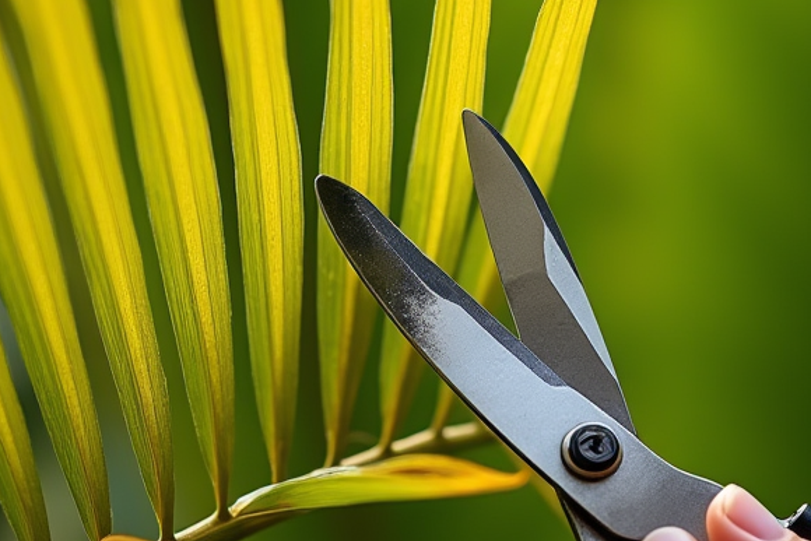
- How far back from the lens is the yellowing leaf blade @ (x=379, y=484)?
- 0.311 m, roughly.
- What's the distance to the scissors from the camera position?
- Maybe 0.384 m.
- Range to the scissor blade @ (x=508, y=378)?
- The camera is 0.377 m from the scissor blade @ (x=508, y=378).
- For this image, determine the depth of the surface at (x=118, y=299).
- 0.332 m or so.
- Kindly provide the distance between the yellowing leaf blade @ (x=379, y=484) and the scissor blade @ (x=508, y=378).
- Around 0.072 m, point to point.
